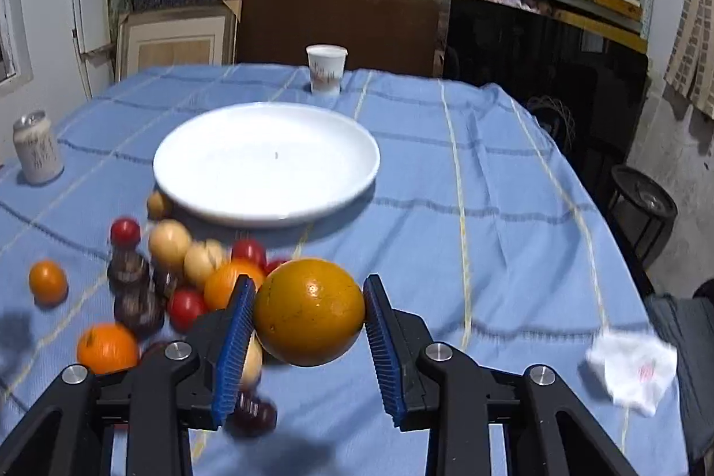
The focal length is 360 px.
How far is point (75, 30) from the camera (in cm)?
122.8
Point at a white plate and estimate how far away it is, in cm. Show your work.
Pixel: (245, 164)
Edge pixels: (153, 165), (379, 165)
Size in pixels = 379 − 153 = 226 px
Real size ≈ 24.7 cm
Distance = focal length × real size ÷ size in pixels = 360 × 24.7 ÷ 226 = 39.3 cm
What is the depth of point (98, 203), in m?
0.36
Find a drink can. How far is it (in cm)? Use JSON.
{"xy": [34, 138], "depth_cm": 35.6}
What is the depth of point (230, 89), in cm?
66.3
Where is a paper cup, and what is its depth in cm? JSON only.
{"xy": [325, 60], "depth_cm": 58.5}
